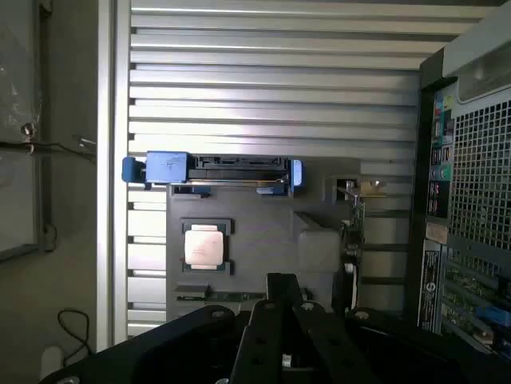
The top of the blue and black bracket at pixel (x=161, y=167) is 17 centimeters above the work surface.
